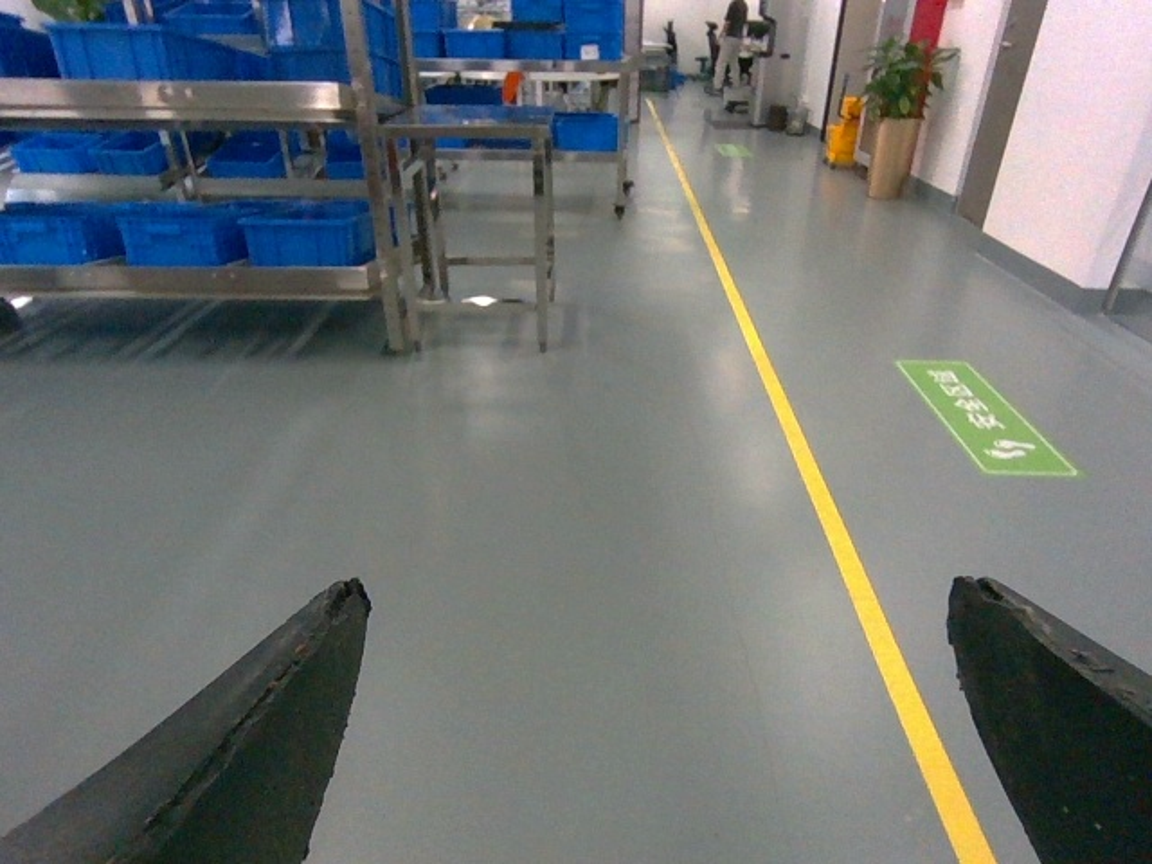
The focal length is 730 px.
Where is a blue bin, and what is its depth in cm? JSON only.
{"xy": [314, 233], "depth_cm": 230.1}
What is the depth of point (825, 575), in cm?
161.4
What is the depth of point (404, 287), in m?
2.535
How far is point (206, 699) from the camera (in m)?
0.075
